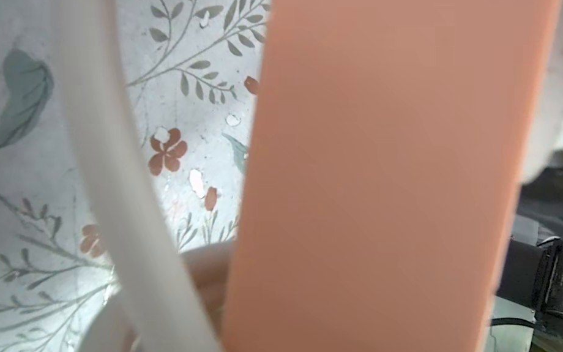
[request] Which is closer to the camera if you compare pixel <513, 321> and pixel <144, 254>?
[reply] pixel <144, 254>
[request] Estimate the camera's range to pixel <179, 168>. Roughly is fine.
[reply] 15 cm
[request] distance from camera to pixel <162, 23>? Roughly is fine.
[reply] 13 cm
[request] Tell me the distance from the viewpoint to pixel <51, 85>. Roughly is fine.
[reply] 12 cm
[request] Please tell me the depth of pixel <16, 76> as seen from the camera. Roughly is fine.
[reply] 11 cm
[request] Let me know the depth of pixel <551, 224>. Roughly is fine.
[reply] 9 cm
